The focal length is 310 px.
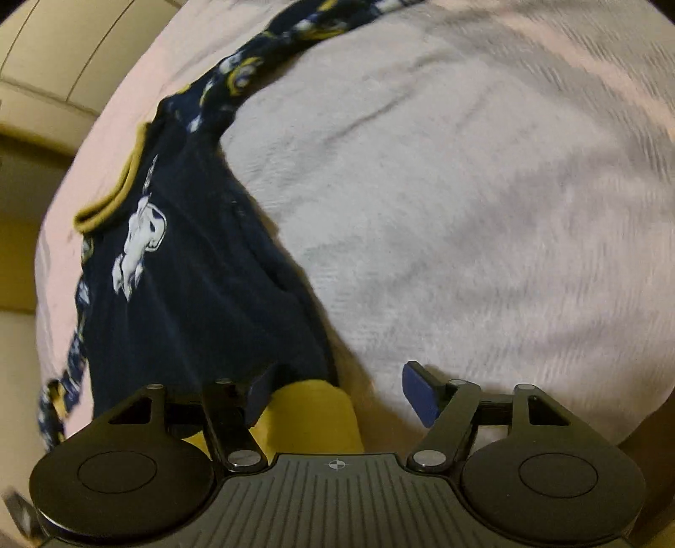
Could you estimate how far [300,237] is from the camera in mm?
245

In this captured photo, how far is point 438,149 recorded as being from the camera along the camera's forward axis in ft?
0.662

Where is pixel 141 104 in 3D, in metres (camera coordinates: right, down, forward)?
(-0.478, -0.458, 0.542)

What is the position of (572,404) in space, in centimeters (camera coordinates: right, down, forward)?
(13.7, 6.5, 13.9)

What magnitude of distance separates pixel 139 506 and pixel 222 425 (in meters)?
0.034

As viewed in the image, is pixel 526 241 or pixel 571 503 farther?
pixel 526 241

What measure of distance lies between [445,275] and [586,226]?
0.101 m

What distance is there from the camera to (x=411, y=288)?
0.201 metres

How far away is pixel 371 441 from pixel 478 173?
0.641ft

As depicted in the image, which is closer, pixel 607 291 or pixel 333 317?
pixel 607 291

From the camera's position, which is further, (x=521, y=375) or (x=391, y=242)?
(x=391, y=242)

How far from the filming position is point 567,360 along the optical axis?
5.74 inches

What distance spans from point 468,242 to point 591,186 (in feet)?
0.326

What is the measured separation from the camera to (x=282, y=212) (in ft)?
0.844

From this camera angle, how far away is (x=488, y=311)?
0.175 metres

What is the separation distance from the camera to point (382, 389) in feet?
0.650

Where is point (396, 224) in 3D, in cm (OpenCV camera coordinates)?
(3.9, -4.8, 20.9)

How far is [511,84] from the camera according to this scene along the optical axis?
0.575 feet

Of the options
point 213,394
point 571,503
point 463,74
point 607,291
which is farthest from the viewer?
point 463,74

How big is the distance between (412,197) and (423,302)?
0.238 feet

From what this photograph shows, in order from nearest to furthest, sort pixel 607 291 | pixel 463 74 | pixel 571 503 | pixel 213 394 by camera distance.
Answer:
1. pixel 571 503
2. pixel 213 394
3. pixel 607 291
4. pixel 463 74

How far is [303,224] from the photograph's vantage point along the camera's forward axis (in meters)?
0.245

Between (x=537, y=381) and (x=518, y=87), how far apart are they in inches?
8.33
